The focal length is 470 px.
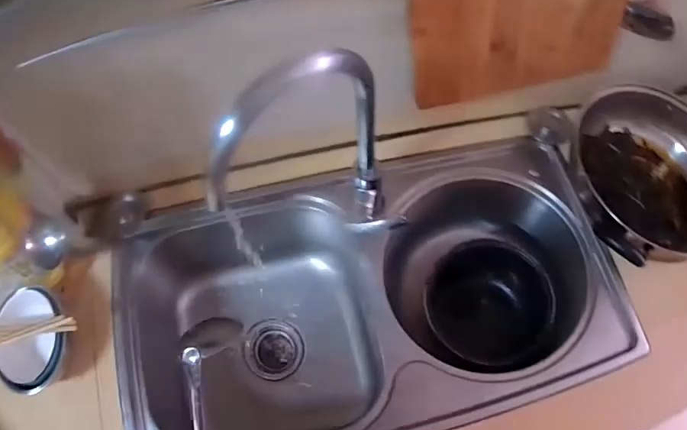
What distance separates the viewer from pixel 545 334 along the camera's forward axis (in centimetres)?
66.7

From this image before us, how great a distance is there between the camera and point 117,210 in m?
0.718

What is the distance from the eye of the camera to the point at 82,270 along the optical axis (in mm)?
681

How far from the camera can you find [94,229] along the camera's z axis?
711 millimetres

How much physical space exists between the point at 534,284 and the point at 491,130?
276 millimetres

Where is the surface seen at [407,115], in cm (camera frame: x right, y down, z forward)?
(9.1, -14.6, 67.6)

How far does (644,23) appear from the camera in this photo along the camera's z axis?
58.2cm

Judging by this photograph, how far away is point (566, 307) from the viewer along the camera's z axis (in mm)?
683

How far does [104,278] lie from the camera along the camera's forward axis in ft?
2.237

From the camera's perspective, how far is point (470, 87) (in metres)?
0.645

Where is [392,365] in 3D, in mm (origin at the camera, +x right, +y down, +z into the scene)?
(63, 206, 620)

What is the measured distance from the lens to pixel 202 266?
875 millimetres

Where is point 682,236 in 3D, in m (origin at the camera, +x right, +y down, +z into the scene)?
(0.562, 0.038, 0.640)
